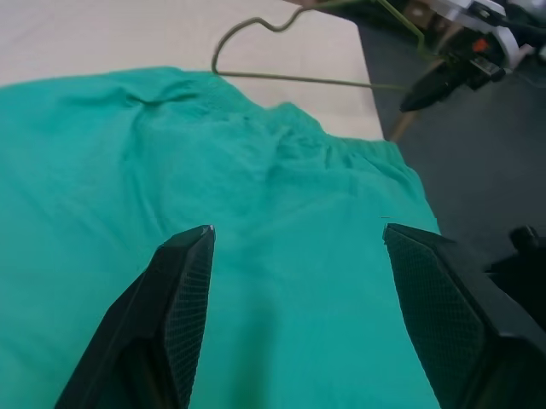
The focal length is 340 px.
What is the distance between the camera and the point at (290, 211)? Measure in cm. 22.4
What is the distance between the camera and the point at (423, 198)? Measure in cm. 27.3
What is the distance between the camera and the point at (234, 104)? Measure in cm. 29.5
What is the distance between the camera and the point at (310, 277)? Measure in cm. 19.8
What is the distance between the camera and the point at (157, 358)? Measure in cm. 6.1
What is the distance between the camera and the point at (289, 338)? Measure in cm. 17.5
